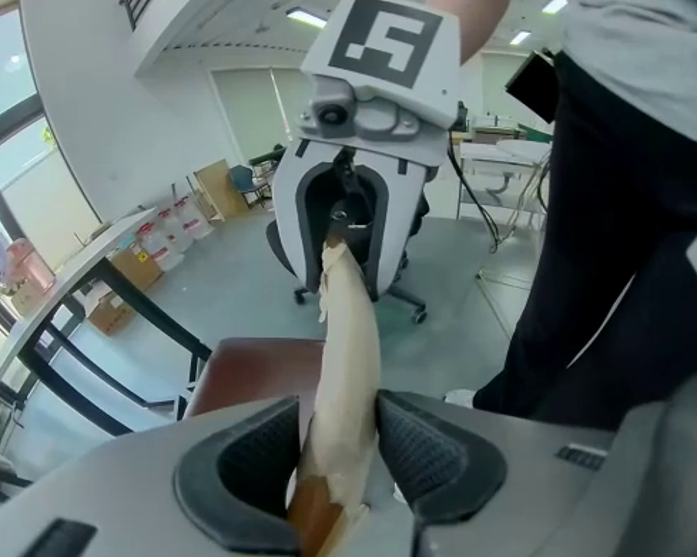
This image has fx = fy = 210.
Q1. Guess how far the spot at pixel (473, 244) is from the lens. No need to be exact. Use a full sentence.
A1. Looking through the camera, the spot at pixel (473, 244) is about 1.25 metres away.

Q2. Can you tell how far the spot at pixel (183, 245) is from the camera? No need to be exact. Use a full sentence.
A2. As far as I can tell, the spot at pixel (183, 245) is 2.14 metres from the camera.

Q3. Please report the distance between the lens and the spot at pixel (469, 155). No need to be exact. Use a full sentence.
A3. Measured from the camera, the spot at pixel (469, 155) is 1.20 metres away.

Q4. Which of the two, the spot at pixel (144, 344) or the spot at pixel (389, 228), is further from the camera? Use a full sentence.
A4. Between the spot at pixel (144, 344) and the spot at pixel (389, 228), the object deeper in the scene is the spot at pixel (144, 344).

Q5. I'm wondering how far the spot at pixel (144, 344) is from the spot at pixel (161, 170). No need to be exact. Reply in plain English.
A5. Straight-line distance, the spot at pixel (161, 170) to the spot at pixel (144, 344): 2.34 metres.

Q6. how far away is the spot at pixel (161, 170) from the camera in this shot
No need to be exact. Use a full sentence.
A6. In camera coordinates, the spot at pixel (161, 170) has a depth of 2.08 metres.

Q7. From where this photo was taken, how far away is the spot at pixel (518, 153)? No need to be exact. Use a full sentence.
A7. Seen from the camera, the spot at pixel (518, 153) lies at a depth of 0.45 metres.

